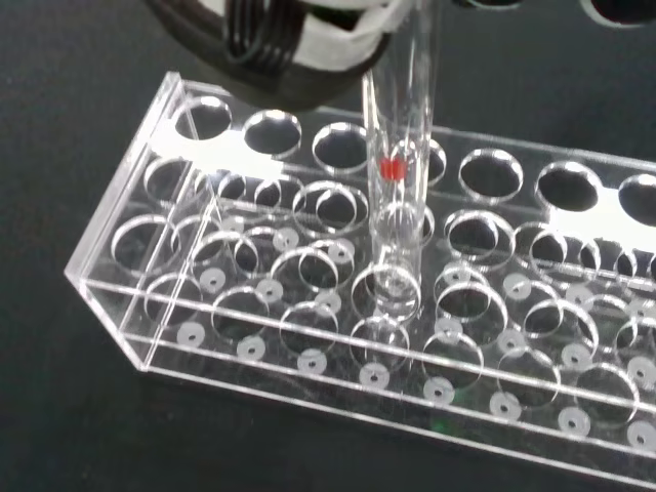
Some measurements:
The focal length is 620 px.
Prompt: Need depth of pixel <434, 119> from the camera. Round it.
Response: The depth at pixel <434, 119> is 0.30 m.

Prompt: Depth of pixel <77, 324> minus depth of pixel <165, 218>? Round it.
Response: Pixel <77, 324> is more remote from the camera than pixel <165, 218> by 0.04 m.

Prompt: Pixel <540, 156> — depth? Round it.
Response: In this image, the depth of pixel <540, 156> is roughly 0.20 m.

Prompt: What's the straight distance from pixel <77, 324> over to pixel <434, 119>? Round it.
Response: A string stretched from pixel <77, 324> to pixel <434, 119> would measure 0.18 m.

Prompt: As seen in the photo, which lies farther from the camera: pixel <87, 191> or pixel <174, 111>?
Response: Of pixel <87, 191> and pixel <174, 111>, the camera is farther from pixel <87, 191>.

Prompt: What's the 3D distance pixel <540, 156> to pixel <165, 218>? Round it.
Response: Pixel <540, 156> and pixel <165, 218> are 0.12 m apart.

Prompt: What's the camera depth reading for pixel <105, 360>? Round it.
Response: The range from the camera to pixel <105, 360> is 0.24 m.

